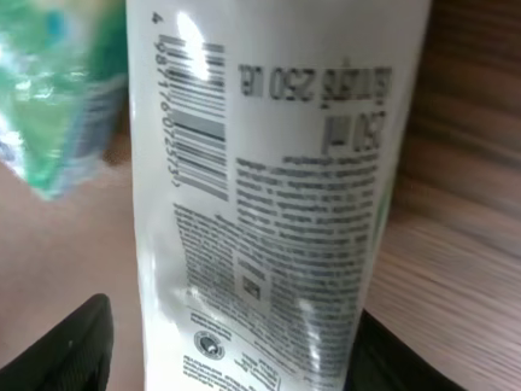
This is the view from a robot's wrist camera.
Distance from the fingertips to the white pouch at (275,39): 2.6 inches.
The gap from the gripper tips to the barcode at (195,59) is around 2.5 inches.
